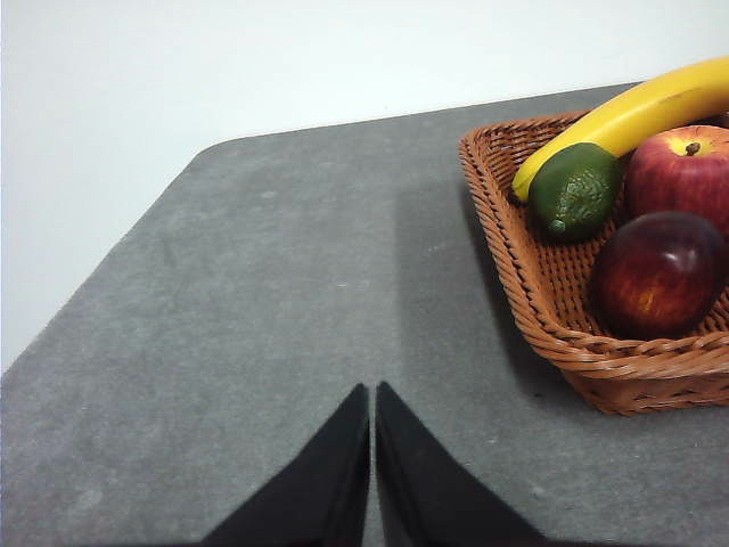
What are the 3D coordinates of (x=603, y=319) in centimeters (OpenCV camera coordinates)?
(12.9, 2.6, 29.1)

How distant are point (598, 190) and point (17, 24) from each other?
0.716 meters

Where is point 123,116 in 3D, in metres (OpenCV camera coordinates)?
(-0.338, -0.213, 0.704)

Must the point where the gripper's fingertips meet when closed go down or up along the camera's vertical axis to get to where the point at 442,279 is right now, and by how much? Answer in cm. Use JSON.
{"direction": "up", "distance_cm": 2.6}

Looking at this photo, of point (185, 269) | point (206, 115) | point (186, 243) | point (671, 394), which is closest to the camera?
point (671, 394)

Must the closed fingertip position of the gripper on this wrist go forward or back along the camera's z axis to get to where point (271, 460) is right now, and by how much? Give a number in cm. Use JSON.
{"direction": "forward", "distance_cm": 13.3}

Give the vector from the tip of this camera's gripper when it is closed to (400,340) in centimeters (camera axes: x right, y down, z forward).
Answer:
(1.6, 1.1, 19.2)

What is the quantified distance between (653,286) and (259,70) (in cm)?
57.2

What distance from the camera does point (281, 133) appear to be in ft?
2.346

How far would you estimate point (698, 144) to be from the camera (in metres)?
0.310

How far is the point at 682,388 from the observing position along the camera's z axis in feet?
0.732

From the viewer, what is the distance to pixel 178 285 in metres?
0.408

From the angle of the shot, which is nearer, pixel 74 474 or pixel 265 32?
pixel 74 474

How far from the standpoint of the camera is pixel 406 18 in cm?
63.4

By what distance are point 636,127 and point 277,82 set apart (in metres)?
0.456

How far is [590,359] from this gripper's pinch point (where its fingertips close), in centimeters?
11.7

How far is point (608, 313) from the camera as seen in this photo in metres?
0.272

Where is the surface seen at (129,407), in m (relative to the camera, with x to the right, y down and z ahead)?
(-0.141, 0.077, 0.301)

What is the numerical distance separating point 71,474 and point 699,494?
29.4 centimetres

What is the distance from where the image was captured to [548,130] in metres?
0.429

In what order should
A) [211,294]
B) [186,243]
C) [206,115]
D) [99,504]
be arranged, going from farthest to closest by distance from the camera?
[206,115] → [186,243] → [211,294] → [99,504]

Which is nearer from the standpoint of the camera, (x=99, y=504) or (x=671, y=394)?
(x=671, y=394)

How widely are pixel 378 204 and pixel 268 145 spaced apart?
273mm

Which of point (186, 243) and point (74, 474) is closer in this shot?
point (74, 474)

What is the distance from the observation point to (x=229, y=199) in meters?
0.540

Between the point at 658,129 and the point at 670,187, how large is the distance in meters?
0.102

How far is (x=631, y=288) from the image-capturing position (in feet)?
0.834
